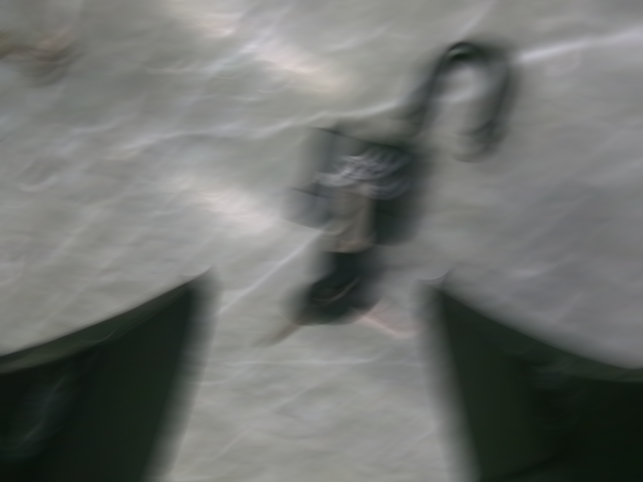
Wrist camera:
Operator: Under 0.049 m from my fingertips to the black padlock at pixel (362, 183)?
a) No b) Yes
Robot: a
